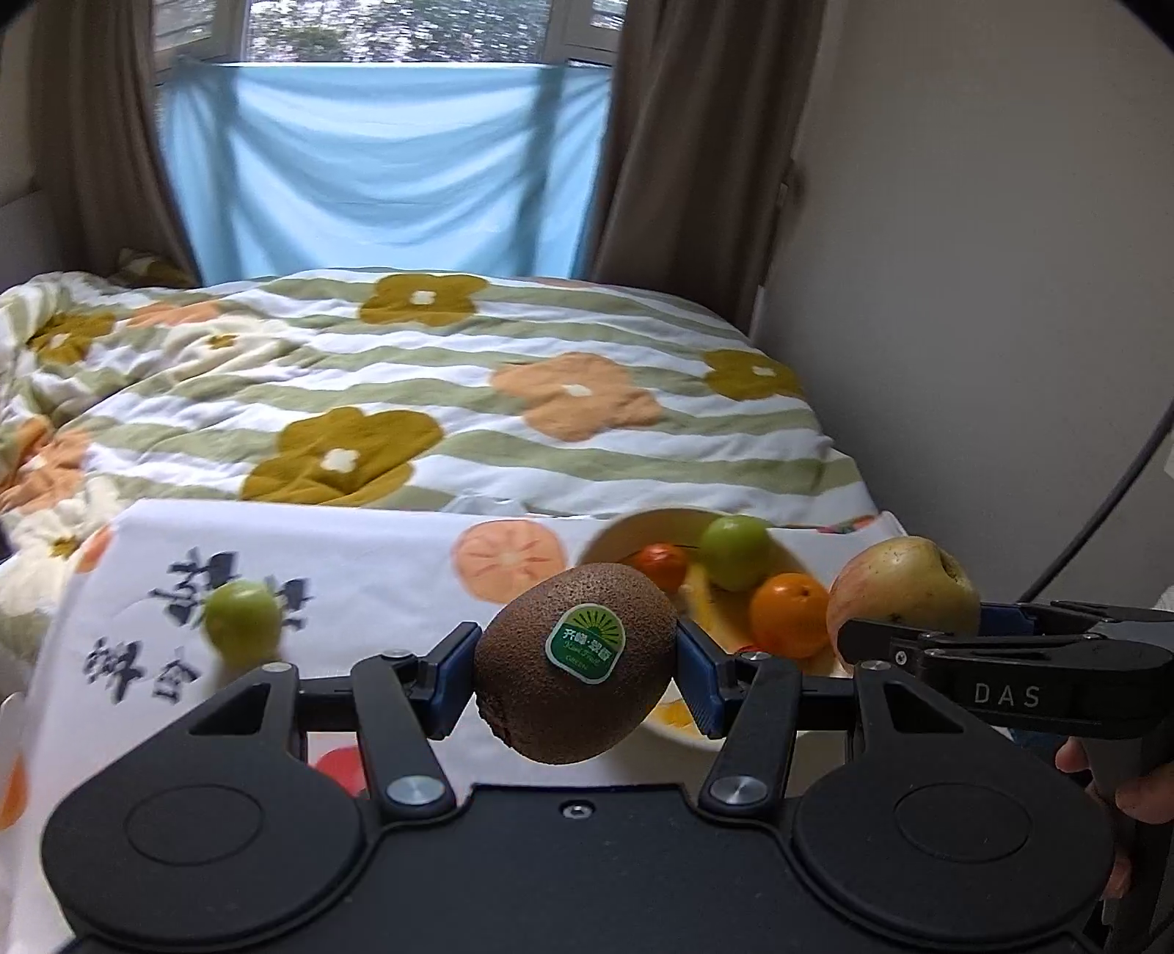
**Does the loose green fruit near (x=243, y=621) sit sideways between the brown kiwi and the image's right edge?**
no

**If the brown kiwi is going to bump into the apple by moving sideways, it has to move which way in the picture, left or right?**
right

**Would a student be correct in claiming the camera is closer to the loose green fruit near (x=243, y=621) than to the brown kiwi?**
no

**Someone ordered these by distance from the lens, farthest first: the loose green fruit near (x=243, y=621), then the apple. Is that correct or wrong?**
correct

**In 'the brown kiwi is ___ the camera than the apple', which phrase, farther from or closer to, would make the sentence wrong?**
farther from

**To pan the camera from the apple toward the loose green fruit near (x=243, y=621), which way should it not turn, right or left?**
right

